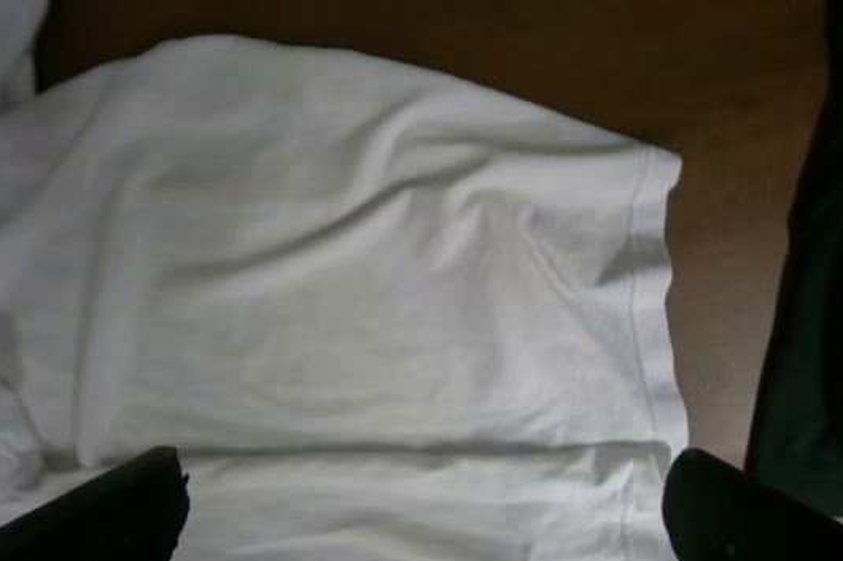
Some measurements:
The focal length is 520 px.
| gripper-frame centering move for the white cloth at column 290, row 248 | Left: 8.5 centimeters, down: 4.2 centimeters |
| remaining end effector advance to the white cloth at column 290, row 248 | 22.9 centimeters |
